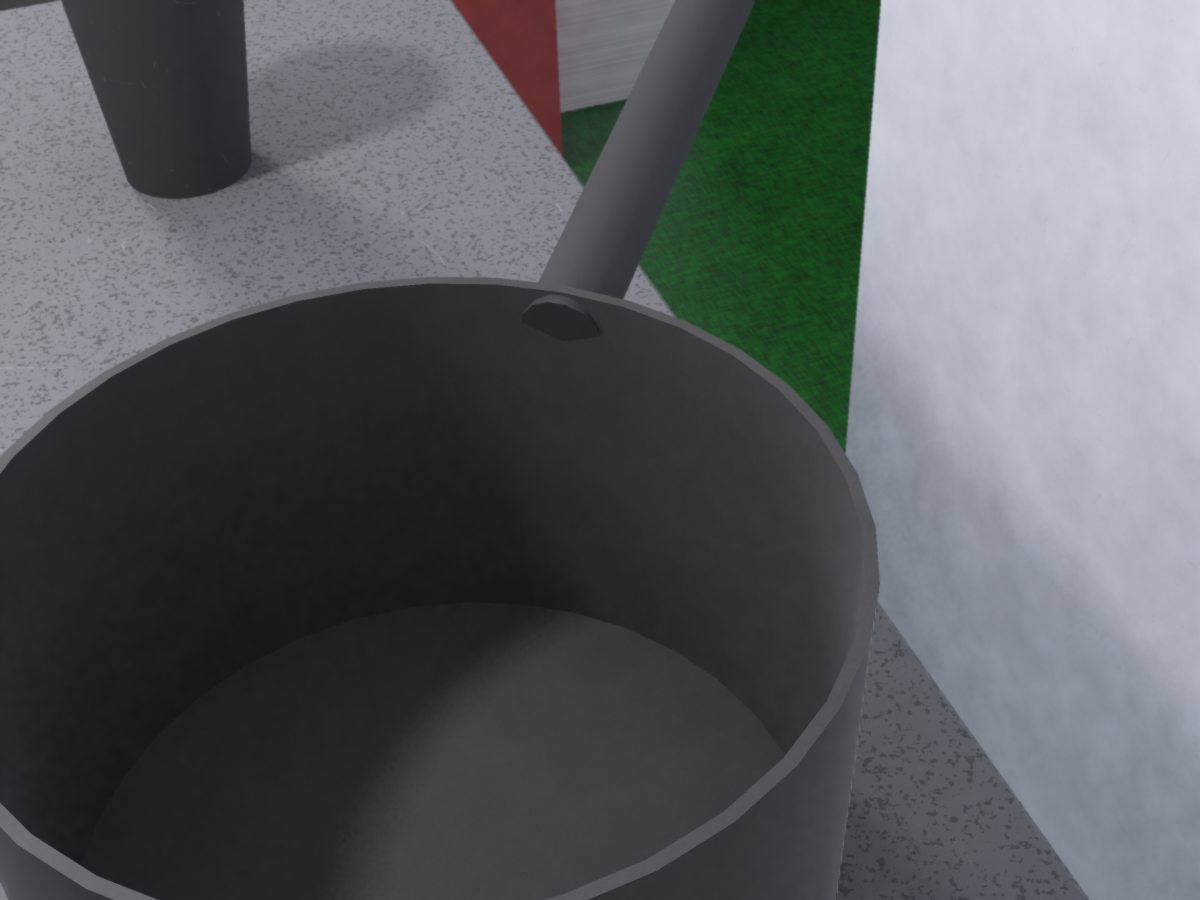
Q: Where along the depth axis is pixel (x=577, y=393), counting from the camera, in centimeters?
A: 46.3 centimeters.
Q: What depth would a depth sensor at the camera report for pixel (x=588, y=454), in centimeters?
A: 47.4 centimeters.
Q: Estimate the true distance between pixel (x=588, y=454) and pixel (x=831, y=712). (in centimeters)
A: 15.5 centimeters.
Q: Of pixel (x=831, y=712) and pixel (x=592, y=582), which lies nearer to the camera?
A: Pixel (x=831, y=712).
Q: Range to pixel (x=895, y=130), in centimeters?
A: 105.3 centimeters.
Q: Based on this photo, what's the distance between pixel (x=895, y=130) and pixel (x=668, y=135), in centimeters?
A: 59.7 centimeters.
